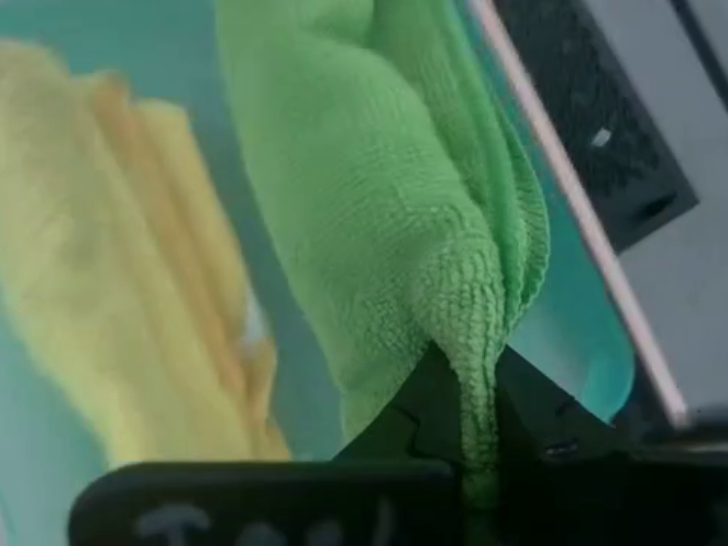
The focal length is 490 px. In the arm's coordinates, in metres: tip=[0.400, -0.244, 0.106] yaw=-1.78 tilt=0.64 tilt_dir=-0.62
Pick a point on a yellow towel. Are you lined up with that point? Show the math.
Yellow towel: pixel (108, 258)
Where the gripper would land if it went straight down: (355, 372)
Offset right in the image ≈ -0.098 m
Offset up in the image ≈ 0.038 m
Image right, in the arm's axes = (cos(yaw), sin(yaw)) = (cos(-1.78), sin(-1.78)) = (-0.208, -0.978)
Image up, in the arm's axes = (-sin(yaw), cos(yaw)) = (0.978, -0.208)
Move = offset right * image right + offset up * image up = -0.098 * (-0.208, -0.978) + 0.038 * (0.978, -0.208) = (0.058, 0.088) m
New position = tip + move = (0.400, -0.244) + (0.058, 0.088) = (0.458, -0.156) m
Length of the move = sqrt(0.058^2 + 0.088^2) = 0.105 m
Lined up (within 0.02 m)? 0.105 >= 0.02, so no
